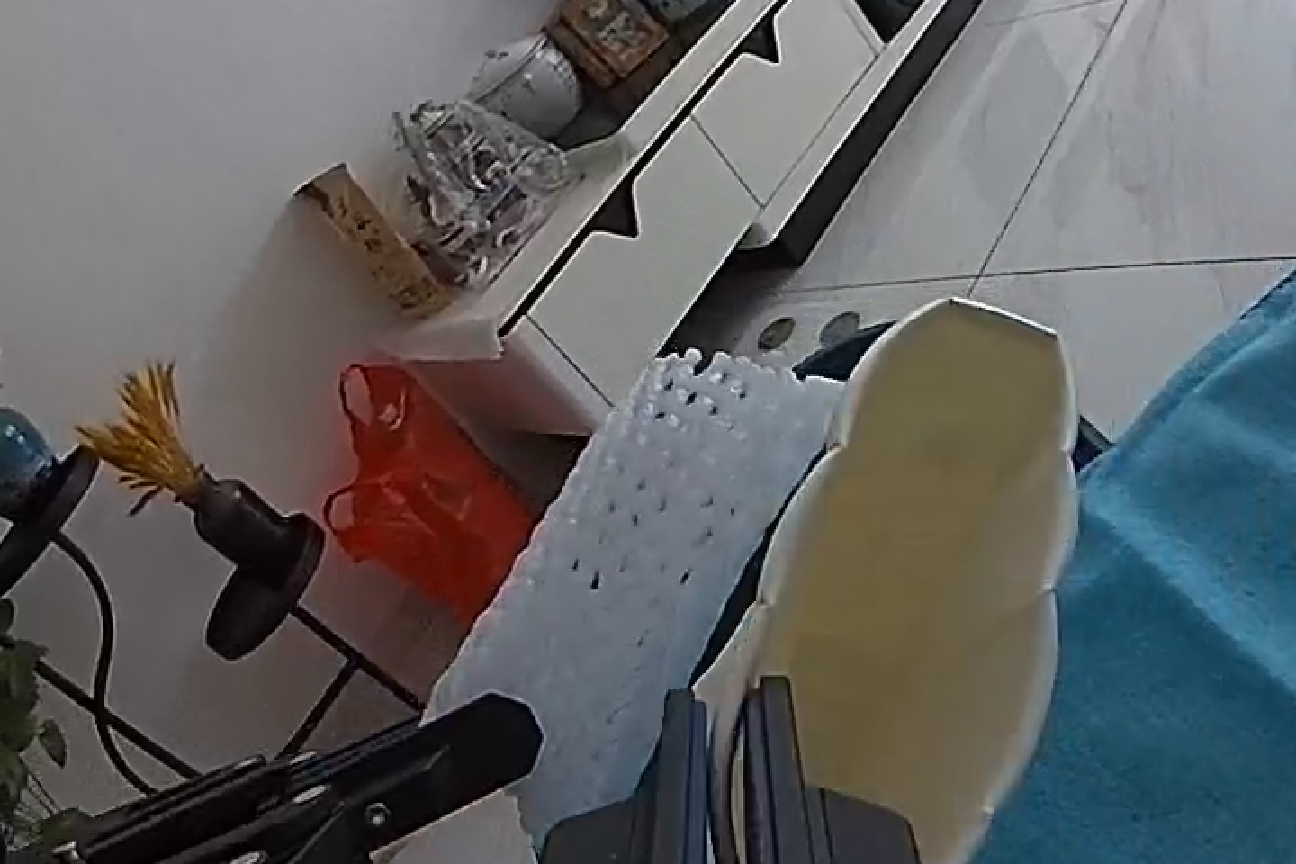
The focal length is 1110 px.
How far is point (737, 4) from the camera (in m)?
1.827
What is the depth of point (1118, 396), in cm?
125.5
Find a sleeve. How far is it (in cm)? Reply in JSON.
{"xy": [654, 539], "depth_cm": 22.1}
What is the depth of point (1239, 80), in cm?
152.9
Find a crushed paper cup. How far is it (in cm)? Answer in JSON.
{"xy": [933, 575], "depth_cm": 13.3}
